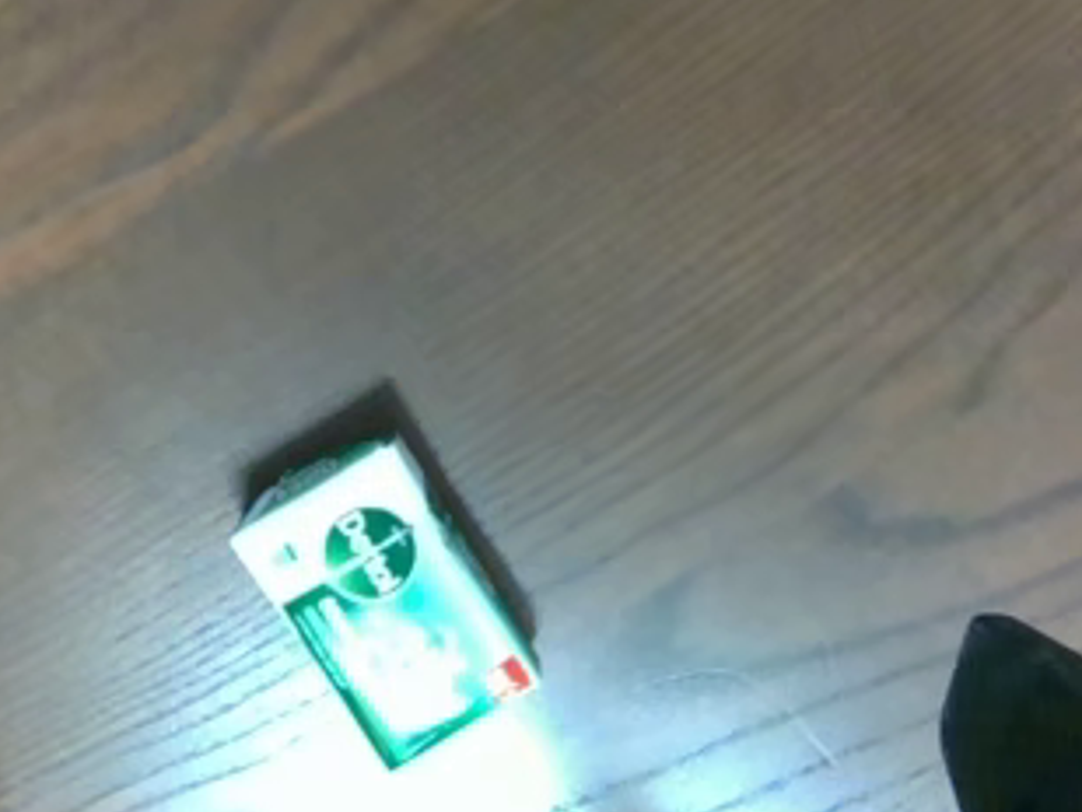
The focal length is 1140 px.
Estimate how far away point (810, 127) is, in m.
0.345
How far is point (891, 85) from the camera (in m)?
0.344
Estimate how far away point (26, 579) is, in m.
0.359
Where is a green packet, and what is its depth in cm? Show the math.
Pixel: (351, 551)
Opposite edges: (303, 470), (463, 725)
Size in pixels = sqrt((463 - 303)**2 + (725 - 470)**2) = 301 px
Real size ~ 8.8 cm
Distance from the camera = focal length * real size / size in pixels = 1140 * 8.8 / 301 = 33.3 cm
